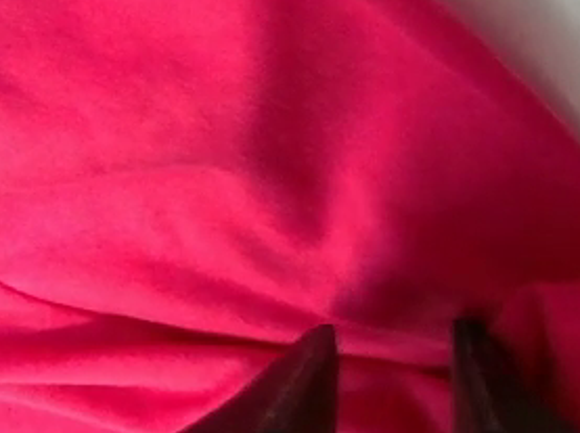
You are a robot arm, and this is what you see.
Input: What's the camera's distance to the spot at x=3, y=86?
A: 19.0 cm
B: 13.2 cm
C: 27.4 cm
Output: B: 13.2 cm
Input: I'd like the distance from the camera to the spot at x=9, y=53.
A: 21.2 cm
B: 57.1 cm
C: 34.8 cm
D: 12.9 cm
Output: D: 12.9 cm
Input: Tell me whether the spot at x=384, y=348 is closer to the camera than the spot at x=568, y=358.
A: No
B: Yes
Output: A: No
Input: what is distance between the spot at x=405, y=82 and the spot at x=11, y=390
A: 10.6 cm
B: 6.8 cm
Output: A: 10.6 cm
Input: Now find how far the spot at x=239, y=55 is from the spot at x=9, y=53.
A: 7.2 cm
B: 3.5 cm
Output: B: 3.5 cm
